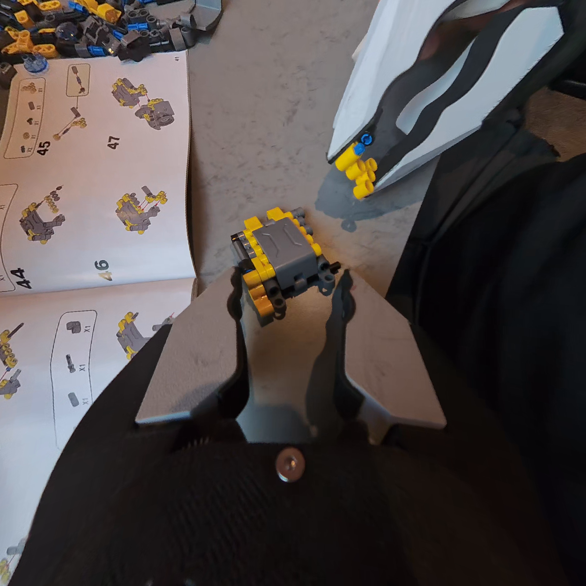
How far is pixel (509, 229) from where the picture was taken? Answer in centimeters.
17.8 centimeters

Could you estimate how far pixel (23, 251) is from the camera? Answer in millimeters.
140 millimeters

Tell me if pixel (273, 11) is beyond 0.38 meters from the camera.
No

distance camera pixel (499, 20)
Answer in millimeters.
108 millimeters

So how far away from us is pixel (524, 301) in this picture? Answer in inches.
5.9 inches

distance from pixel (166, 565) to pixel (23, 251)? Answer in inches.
7.1 inches

